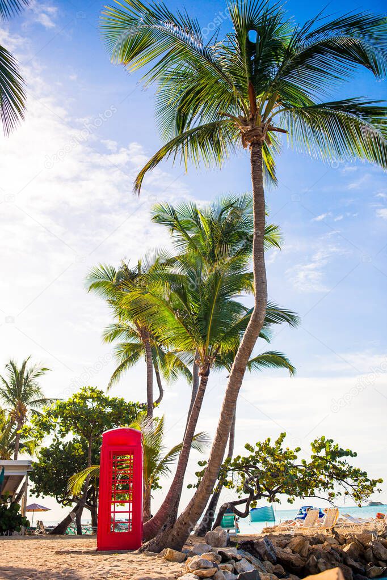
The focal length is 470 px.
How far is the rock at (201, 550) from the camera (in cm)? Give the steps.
Edges: (191, 549), (211, 549)
True size: about 35.7 cm
Size in pixels = 211 - 191 = 20 px
Distance from the camera = focal length * true size / size in pixels = 470 * 35.7 / 20 = 839.0 cm
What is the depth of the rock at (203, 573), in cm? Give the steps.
Edges: (191, 572), (217, 569)
True size: about 38.0 cm
Size in pixels = sqrt((217 - 191)^2 + (572 - 569)^2) = 26 px
Distance from the camera = focal length * true size / size in pixels = 470 * 38.0 / 26 = 686.9 cm
